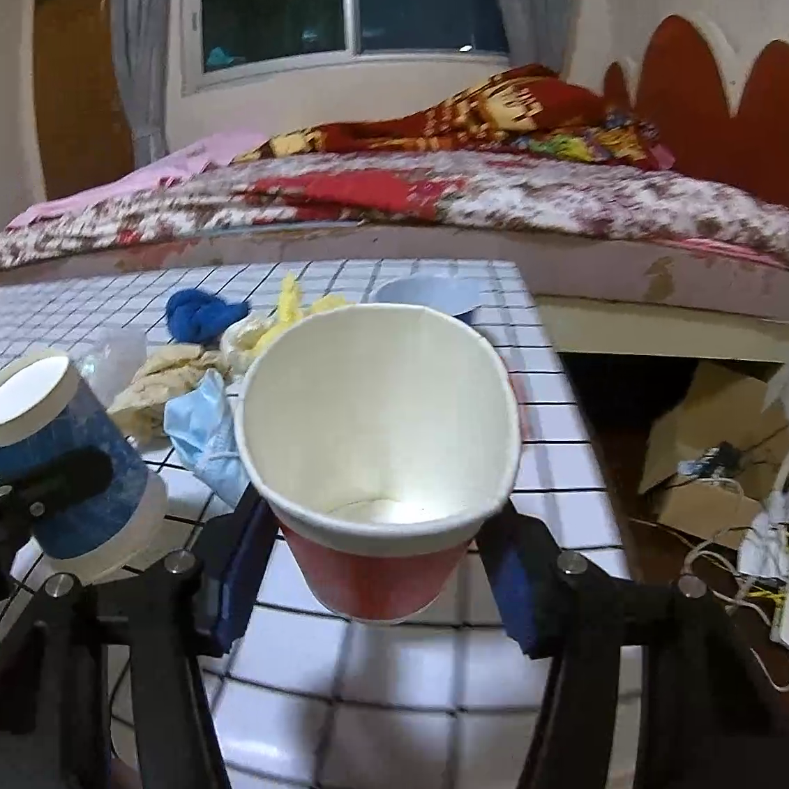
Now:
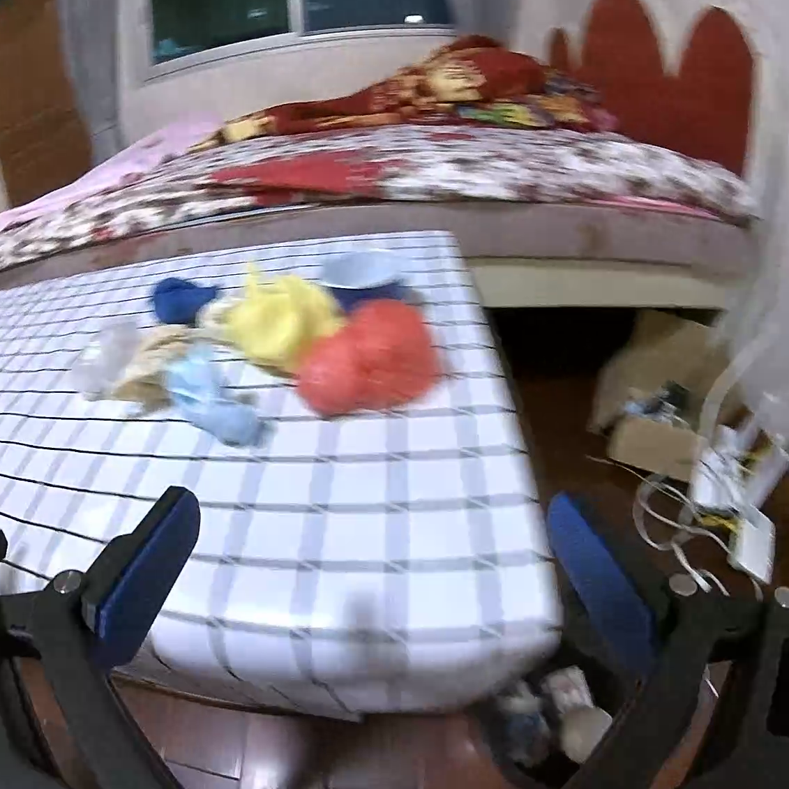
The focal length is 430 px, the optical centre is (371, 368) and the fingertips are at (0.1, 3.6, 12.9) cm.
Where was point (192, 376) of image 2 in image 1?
[196, 416]
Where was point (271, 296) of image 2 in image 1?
[308, 320]
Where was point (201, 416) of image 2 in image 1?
[199, 469]
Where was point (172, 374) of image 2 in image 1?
[172, 412]
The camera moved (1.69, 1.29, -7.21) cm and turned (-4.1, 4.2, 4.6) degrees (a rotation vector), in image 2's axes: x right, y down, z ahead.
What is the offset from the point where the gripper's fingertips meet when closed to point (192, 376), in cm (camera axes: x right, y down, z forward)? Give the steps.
Same point in image 1: (196, 416)
Lens distortion: too large to triangulate
Depth by eye ≈ 27.0 cm
Right of the camera ≈ -12.0 cm
Down from the camera ≈ 0.5 cm
From the fingertips = (right, down, depth) - fingertips = (-12.0, 0.5, 27.0) - (0.1, 3.6, 12.9) = (-12.1, -3.1, 14.1) cm
Between the fingers? no
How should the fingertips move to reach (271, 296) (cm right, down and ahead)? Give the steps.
Same point in image 1: (308, 320)
Lens distortion: small
With the camera's turn undone = (308, 320) rotated by (4.1, -4.2, -4.6) degrees = (270, 294)
Shift in y = 294 - 296 = -2 px, too small to triangulate
Depth by eye ≈ 34.5 cm
Right of the camera ≈ -8.3 cm
Down from the camera ≈ -5.9 cm
From the fingertips = (right, down, depth) - fingertips = (-8.3, -5.9, 34.5) - (0.1, 3.6, 12.9) = (-8.4, -9.5, 21.6) cm
Between the fingers? no
